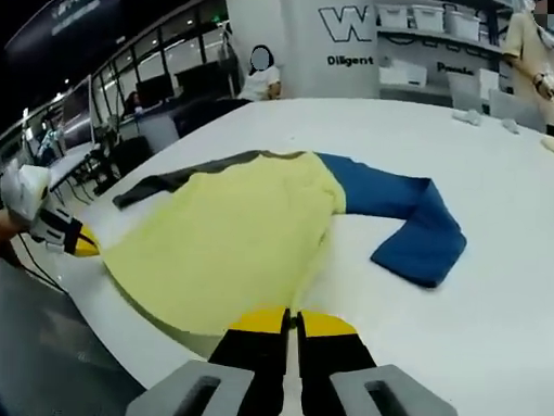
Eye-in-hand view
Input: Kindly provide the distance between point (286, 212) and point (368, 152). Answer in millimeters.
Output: The actual distance between point (286, 212) and point (368, 152) is close to 261mm.
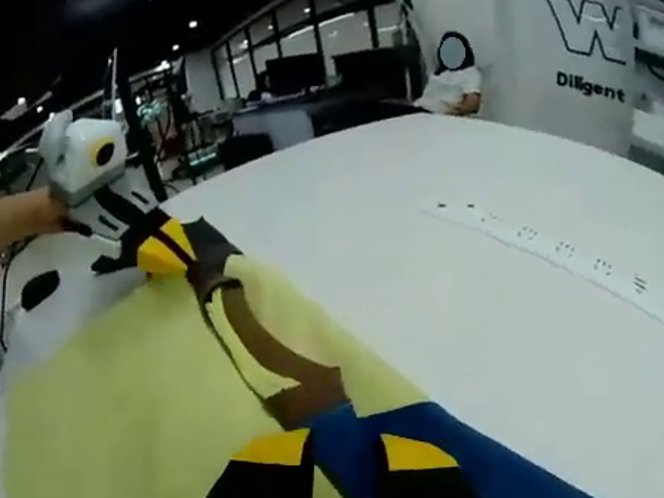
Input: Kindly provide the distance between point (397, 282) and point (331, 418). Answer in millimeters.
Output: The actual distance between point (397, 282) and point (331, 418) is close to 127mm.
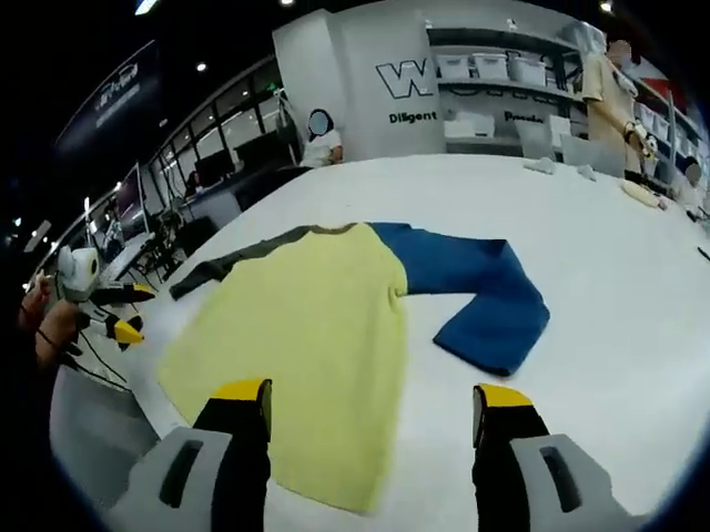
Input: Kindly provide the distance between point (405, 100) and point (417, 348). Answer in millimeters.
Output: The actual distance between point (405, 100) and point (417, 348) is close to 2684mm.
